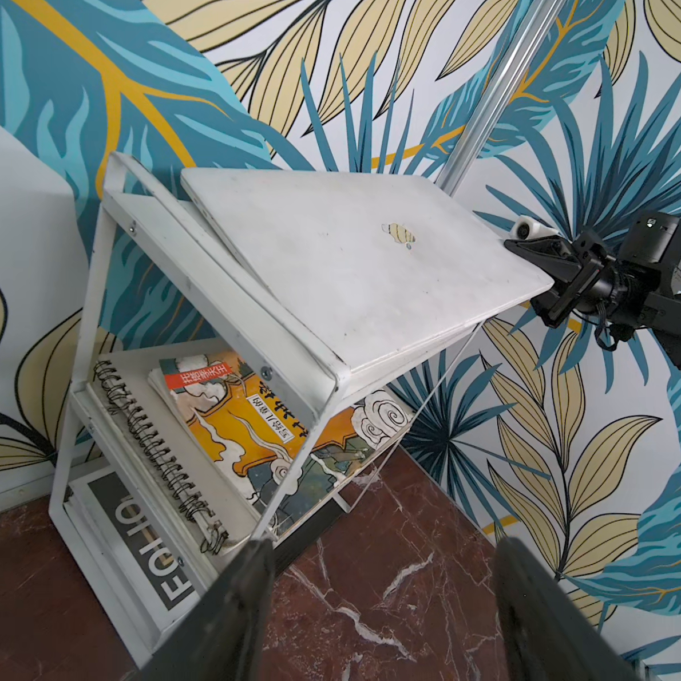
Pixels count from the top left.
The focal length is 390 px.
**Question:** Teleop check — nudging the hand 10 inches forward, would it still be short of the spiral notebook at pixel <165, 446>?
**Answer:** no

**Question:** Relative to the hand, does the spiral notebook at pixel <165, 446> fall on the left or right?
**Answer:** left

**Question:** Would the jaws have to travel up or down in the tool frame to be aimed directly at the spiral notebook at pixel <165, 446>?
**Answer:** down

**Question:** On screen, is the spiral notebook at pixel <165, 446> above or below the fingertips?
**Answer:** above

